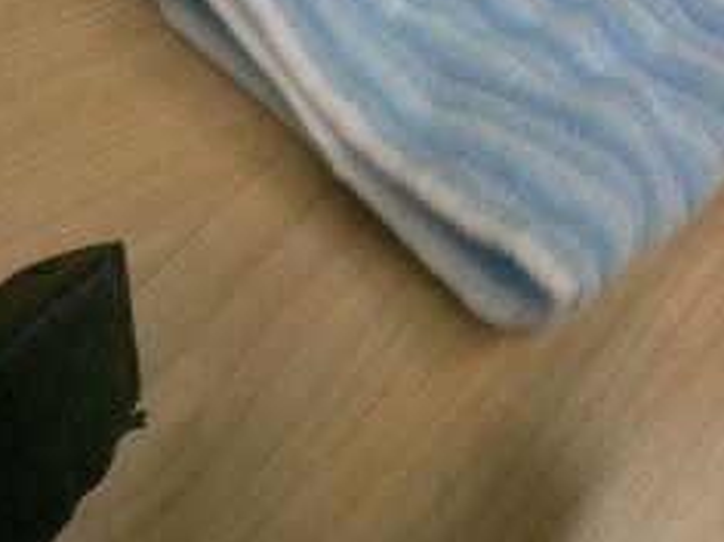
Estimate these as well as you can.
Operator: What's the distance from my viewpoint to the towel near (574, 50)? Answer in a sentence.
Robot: Measured from the camera, the towel near (574, 50) is 14.1 centimeters away.
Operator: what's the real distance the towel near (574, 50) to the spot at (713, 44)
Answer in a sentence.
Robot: Taking depth into account, the towel near (574, 50) and the spot at (713, 44) are 3.2 centimeters apart.
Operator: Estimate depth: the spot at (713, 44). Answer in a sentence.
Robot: Seen from the camera, the spot at (713, 44) lies at a depth of 14.3 centimeters.
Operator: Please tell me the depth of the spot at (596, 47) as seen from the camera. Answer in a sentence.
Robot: The photo places the spot at (596, 47) at a depth of 14.4 centimeters.
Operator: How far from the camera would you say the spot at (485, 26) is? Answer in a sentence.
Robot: From where the picture was taken, the spot at (485, 26) is about 14.5 centimeters away.
